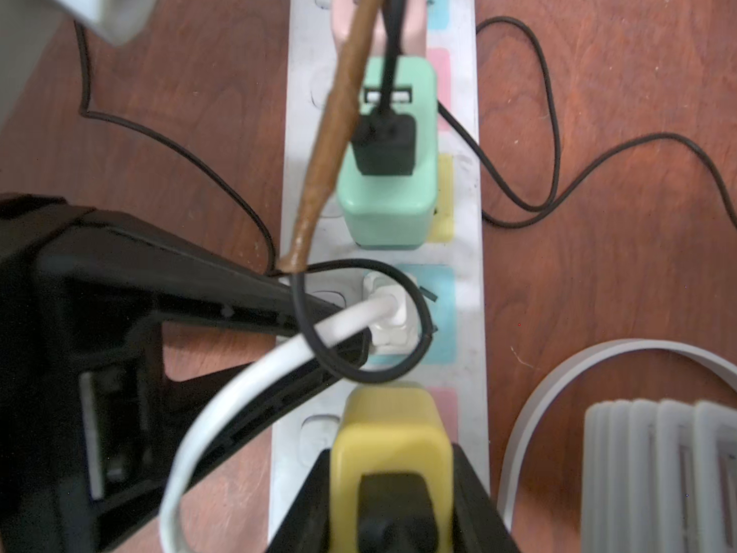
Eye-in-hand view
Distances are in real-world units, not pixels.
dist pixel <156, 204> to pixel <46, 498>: 123 millimetres
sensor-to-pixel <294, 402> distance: 104 millimetres
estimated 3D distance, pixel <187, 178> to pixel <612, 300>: 205 millimetres
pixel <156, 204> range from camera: 166 millimetres
